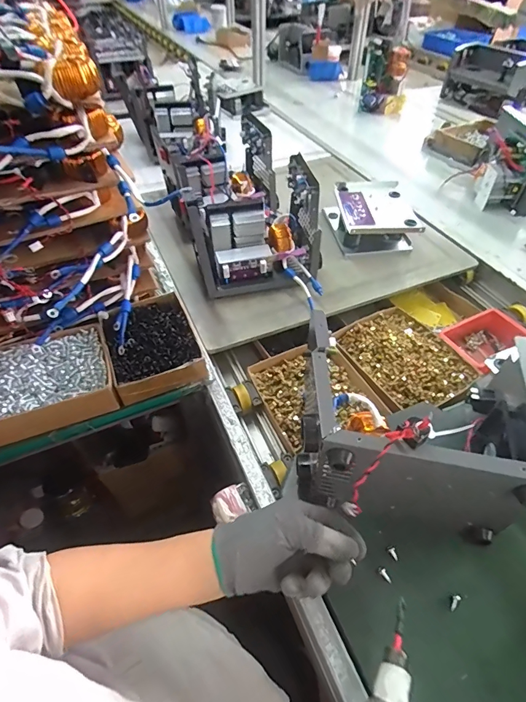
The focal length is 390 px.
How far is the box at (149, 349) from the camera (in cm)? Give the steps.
Opposite edges: (139, 302), (168, 392)
Real size ≈ 15.1 cm
Size in pixels = √((168 - 139)² + (392 - 302)²) = 95 px
Depth = focal length · real size / size in pixels = 390 · 15.1 / 95 = 62.0 cm
